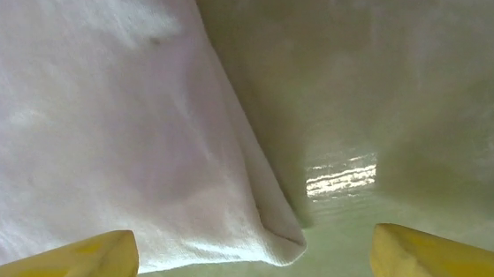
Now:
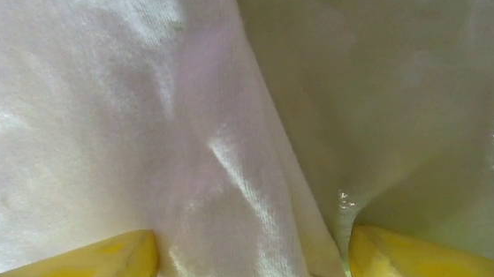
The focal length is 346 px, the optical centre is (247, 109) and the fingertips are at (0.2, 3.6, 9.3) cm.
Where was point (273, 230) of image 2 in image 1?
[232, 190]
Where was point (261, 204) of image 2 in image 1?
[222, 170]
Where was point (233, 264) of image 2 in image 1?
[205, 221]
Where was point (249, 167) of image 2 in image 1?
[212, 142]
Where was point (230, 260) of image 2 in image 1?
[202, 219]
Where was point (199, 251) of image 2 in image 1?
[178, 216]
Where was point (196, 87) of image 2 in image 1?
[171, 88]
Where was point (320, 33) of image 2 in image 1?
[267, 39]
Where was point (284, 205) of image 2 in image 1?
[240, 171]
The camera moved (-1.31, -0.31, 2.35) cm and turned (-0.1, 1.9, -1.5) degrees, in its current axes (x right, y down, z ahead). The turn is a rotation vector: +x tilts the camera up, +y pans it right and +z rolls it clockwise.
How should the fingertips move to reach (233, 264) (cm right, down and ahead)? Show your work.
In image 1: (205, 221)
Lens distortion: small
Corrected for the turn = (205, 221) rotated by (0.1, -1.9, 1.5) degrees = (190, 220)
Disparity in y = 220 − 264 = -44 px
Pixels from centre = 220 − 109 = 111 px
Depth = (focal length × move down − pixels from centre × move ahead) / disparity = (346 × (-0.31) − 111 × 2.35) / (-44) = (-107.26 − 260.85) / (-44) = -368.11 / (-44) = 8.4 cm
Right of the camera = (x − centre x) × depth / focal length = (233 − 247) × 8.4 / 346 = -0.3 cm
Down from the camera = (y − centre y) × depth / focal length = (264 − 109) × 8.4 / 346 = 3.8 cm
Offset = (right, down, depth) − fingertips = (-0.3, 3.8, 8.4) − (0.2, 3.6, 9.3) = (-0.5, 0.2, -0.9) cm
Between the fingers? yes
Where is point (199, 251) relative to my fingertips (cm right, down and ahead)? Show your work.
In image 1: (178, 216)
Lens distortion: small
Corrected for the turn = (178, 216) rotated by (0.1, -1.9, 1.5) degrees = (163, 214)
Disparity in y = 214 − 251 = -37 px
Pixels from centre = 214 − 109 = 105 px
Depth = (focal length × move down − pixels from centre × move ahead) / disparity = (346 × (-0.31) − 105 × 2.35) / (-37) = (-107.26 − 246.75) / (-37) = -354.01 / (-37) = 9.6 cm
Right of the camera = (x − centre x) × depth / focal length = (199 − 247) × 9.6 / 346 = -1.3 cm
Down from the camera = (y − centre y) × depth / focal length = (251 − 109) × 9.6 / 346 = 3.9 cm
Offset = (right, down, depth) − fingertips = (-1.3, 3.9, 9.6) − (0.2, 3.6, 9.3) = (-1.5, 0.3, 0.3) cm
Between the fingers? yes
